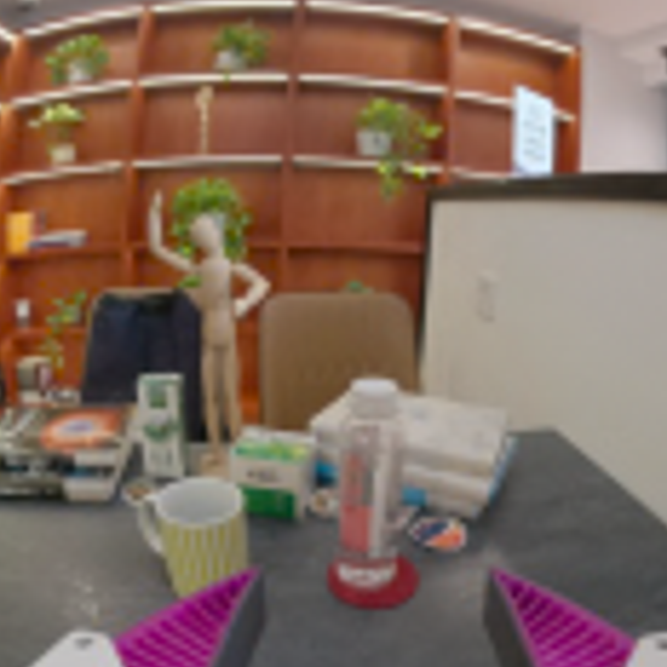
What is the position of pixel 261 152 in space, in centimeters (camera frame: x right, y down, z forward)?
(-38.1, -94.1, 247.3)

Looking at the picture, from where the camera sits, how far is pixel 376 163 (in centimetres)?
233.0

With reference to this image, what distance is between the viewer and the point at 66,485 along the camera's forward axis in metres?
0.529

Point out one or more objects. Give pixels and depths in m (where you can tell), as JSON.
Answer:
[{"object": "yellow-green cup", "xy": [198, 531], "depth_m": 0.368}, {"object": "clear container", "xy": [370, 485]}]

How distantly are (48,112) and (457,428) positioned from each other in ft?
8.524

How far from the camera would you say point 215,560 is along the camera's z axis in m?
0.380

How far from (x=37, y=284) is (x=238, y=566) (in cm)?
274.8

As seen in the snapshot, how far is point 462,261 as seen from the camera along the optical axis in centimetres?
121.8

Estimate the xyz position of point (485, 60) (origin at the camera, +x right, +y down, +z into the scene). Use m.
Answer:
(0.826, -1.578, 2.460)

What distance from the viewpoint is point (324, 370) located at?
4.047 feet

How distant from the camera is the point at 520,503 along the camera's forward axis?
56.3 cm

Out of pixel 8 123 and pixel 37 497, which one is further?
pixel 8 123

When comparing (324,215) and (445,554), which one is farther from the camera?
(324,215)

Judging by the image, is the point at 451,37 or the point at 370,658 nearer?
the point at 370,658

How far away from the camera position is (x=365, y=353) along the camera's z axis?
1.253 metres

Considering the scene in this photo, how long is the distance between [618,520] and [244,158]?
7.491ft

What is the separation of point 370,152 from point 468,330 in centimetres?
142.0

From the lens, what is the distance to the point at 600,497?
0.562 m
